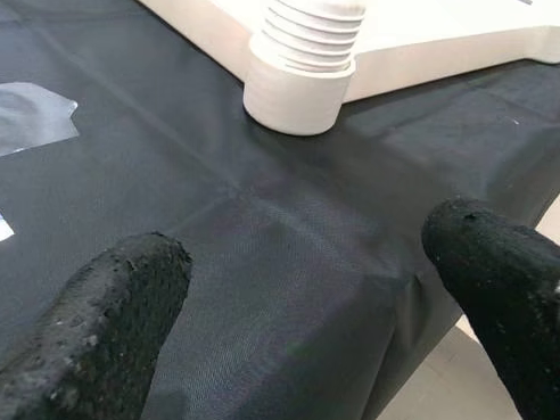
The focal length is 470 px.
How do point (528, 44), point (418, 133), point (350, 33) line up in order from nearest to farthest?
point (350, 33)
point (418, 133)
point (528, 44)

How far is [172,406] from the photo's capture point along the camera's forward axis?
13.3 centimetres

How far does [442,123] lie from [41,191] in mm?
235

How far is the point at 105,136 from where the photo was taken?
219 mm

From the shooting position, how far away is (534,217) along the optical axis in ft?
1.075

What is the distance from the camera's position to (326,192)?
21.9 centimetres

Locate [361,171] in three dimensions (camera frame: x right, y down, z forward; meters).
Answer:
(0.042, -0.020, 0.237)

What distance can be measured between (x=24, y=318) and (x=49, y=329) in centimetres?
9.1

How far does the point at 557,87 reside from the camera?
0.392 m

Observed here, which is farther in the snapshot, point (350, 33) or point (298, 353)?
point (350, 33)

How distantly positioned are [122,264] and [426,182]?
0.193 meters

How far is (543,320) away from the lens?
0.068 meters

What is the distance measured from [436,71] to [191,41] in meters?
0.178

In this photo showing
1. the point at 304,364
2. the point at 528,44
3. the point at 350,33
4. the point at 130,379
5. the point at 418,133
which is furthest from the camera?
the point at 528,44

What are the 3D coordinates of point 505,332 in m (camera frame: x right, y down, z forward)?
(0.038, 0.021, 0.076)

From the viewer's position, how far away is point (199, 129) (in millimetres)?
239

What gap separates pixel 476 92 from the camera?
1.140 feet

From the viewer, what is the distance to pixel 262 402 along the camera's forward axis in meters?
0.142

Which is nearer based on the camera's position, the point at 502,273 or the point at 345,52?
the point at 502,273

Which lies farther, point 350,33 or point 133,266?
point 350,33

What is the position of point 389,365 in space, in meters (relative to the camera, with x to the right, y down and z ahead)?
(0.045, 0.064, 0.190)

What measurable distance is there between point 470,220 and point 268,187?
0.131m

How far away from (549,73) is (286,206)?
0.346 metres
